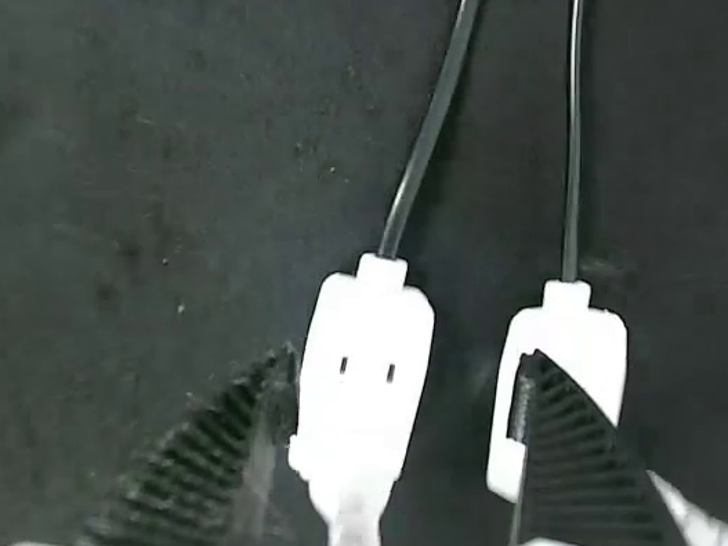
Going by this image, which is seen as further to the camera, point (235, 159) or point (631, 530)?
point (235, 159)

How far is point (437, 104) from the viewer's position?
15.8cm

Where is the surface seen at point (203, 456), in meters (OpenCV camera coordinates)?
(-0.025, 0.028, 0.097)

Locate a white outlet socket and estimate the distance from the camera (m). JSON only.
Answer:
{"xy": [362, 368], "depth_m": 0.156}

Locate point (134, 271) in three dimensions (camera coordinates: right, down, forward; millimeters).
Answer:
(-60, 0, 164)

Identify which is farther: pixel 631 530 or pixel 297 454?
pixel 297 454

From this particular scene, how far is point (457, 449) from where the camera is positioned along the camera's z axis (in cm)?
18.1

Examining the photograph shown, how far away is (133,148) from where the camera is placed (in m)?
0.157

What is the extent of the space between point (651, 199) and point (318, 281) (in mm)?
90

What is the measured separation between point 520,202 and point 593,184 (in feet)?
0.064

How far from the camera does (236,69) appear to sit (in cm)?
15.3

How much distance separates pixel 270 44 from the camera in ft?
0.497

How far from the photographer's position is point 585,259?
17.0 cm

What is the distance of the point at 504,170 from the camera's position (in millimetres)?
164

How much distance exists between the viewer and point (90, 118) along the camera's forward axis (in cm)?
15.4

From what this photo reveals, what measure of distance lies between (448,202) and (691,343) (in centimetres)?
8.0

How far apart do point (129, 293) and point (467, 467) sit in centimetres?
10.7
